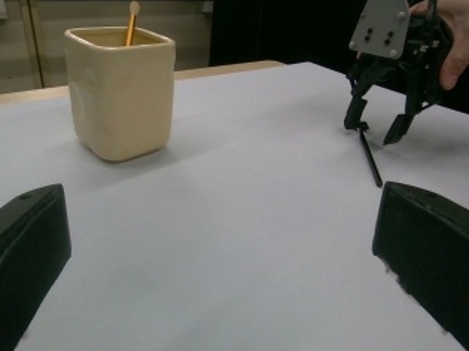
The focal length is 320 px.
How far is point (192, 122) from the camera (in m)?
0.412
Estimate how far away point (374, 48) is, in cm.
34.4
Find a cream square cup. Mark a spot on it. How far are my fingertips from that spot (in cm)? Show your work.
Where the fingertips would meet: pixel (217, 195), depth ≈ 11.4 cm
Cream square cup: pixel (119, 73), depth ≈ 26.5 cm
Forward = object depth − fingertip depth = 26.5 − 11.4 = 15.1 cm
Right of the fingertips ≈ -6.7 cm
Down from the fingertips ≈ -9.0 cm
Straight-line distance = √(forward² + right² + down²) = √(15.1² + (-6.7)² + (-9.0)²) = 18.8 cm
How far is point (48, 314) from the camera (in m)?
0.183
